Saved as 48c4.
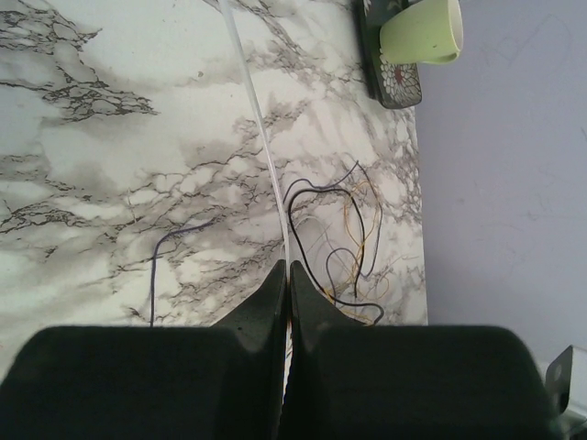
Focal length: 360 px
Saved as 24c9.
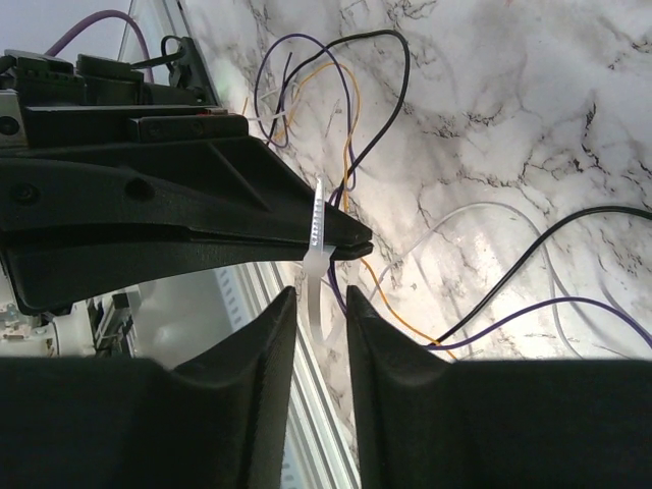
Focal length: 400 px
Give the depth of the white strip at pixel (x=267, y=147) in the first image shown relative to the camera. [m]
0.341 m
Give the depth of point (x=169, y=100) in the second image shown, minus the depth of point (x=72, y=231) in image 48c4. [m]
0.210 m
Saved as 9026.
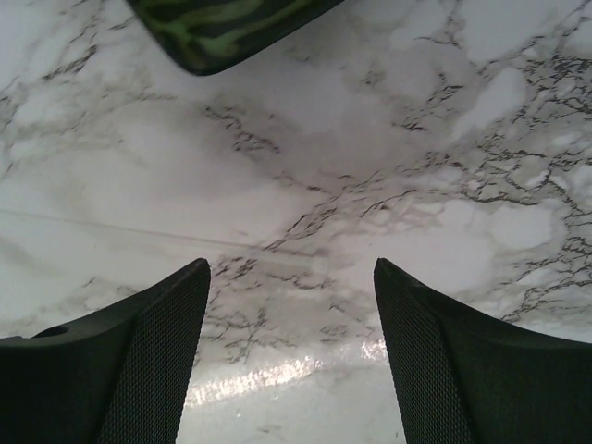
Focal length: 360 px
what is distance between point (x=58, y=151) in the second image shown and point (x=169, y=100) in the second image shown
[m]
0.315 m
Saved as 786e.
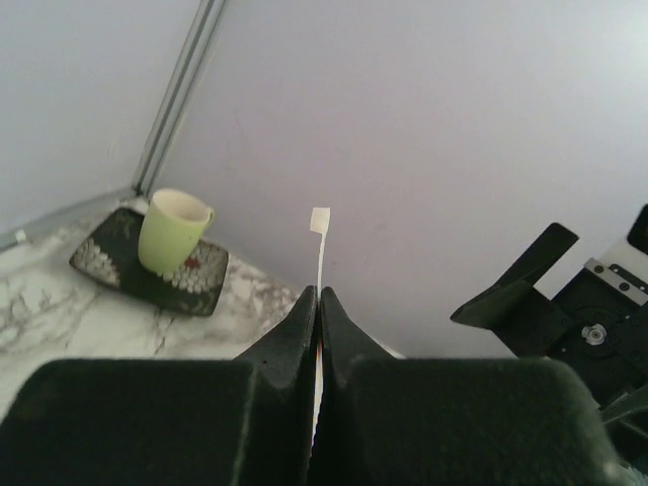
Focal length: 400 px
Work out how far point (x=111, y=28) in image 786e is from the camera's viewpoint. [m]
0.508 m
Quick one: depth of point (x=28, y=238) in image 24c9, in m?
0.132 m
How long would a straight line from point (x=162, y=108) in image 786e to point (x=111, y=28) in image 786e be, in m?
0.223 m
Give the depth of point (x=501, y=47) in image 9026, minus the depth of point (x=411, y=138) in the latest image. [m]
-0.535 m
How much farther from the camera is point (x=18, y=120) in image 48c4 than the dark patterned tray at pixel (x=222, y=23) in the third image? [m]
0.041 m
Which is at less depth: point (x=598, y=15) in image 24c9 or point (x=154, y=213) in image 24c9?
point (x=154, y=213) in image 24c9
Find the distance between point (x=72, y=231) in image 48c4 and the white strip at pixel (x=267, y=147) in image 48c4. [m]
0.186 m
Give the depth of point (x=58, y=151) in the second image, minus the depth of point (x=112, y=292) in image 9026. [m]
-0.058 m
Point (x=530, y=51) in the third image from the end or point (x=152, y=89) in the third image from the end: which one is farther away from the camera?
point (x=152, y=89) in the third image from the end
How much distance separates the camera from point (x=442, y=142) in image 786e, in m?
0.692 m
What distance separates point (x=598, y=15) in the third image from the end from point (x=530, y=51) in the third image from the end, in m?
0.028 m
